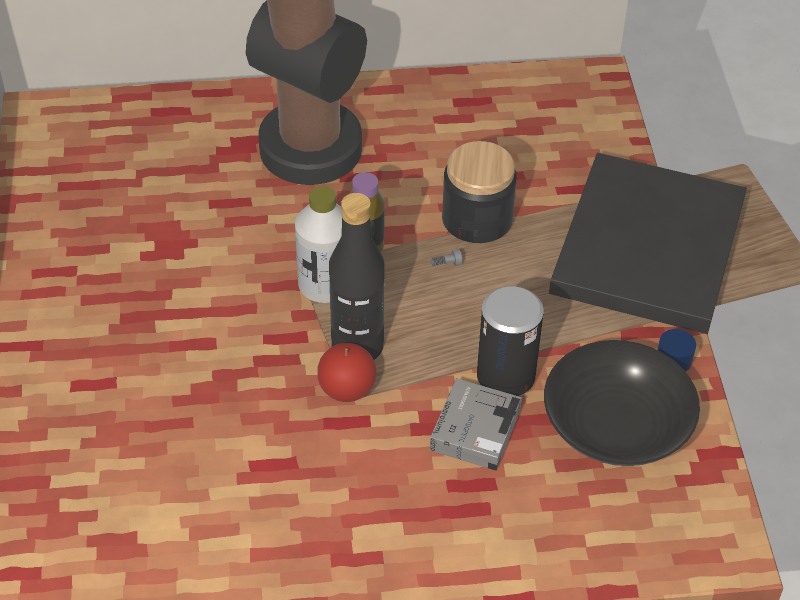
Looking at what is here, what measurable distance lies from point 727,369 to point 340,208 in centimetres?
107.8

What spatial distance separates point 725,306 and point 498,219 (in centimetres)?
96.4

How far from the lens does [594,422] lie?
5.764 feet

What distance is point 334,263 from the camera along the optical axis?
170.6 cm

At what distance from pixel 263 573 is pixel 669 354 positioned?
0.517m

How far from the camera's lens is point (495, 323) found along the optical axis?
1.691 metres

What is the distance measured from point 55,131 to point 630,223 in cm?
74.5

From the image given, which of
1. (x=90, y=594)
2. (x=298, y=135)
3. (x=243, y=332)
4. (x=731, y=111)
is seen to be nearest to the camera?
(x=90, y=594)

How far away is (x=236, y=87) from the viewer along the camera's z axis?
6.939ft

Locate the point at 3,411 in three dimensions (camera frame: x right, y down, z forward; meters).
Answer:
(-0.438, 0.123, 1.761)

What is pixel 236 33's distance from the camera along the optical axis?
2142 mm

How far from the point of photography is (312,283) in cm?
184.5

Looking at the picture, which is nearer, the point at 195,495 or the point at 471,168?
the point at 195,495

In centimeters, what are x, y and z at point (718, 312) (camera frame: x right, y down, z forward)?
(54.8, 2.2, 274.2)

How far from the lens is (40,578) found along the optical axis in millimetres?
1624

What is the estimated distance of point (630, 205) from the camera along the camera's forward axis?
76.40 inches

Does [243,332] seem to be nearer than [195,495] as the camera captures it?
No
